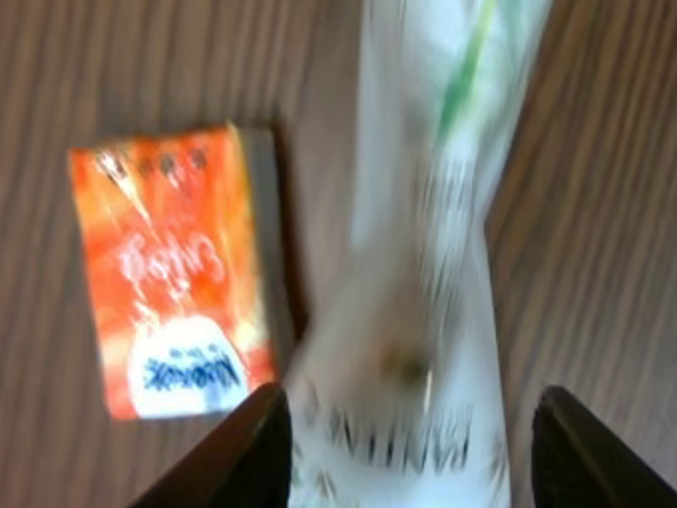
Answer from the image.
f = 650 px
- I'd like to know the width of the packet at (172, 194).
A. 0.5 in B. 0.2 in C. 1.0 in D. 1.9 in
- D
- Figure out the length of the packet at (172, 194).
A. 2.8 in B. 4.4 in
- A
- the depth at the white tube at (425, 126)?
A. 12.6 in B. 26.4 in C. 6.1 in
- C
